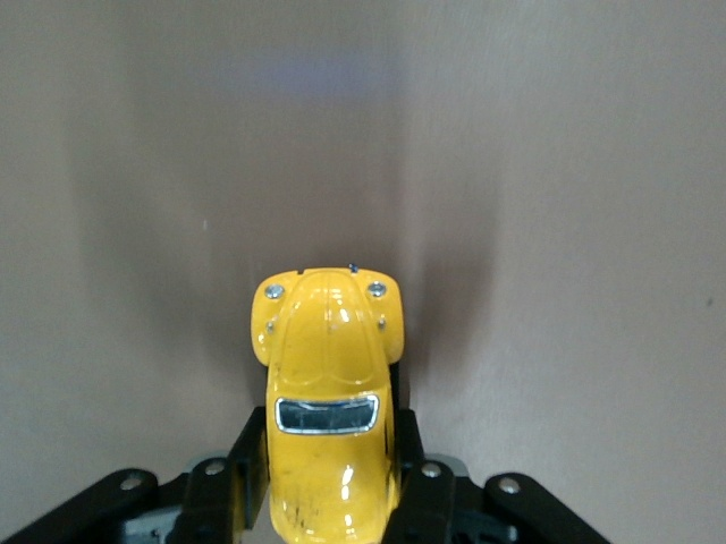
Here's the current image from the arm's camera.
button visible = no
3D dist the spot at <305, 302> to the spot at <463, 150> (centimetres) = 6.7
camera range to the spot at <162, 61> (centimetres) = 13.4
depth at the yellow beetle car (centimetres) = 12.7
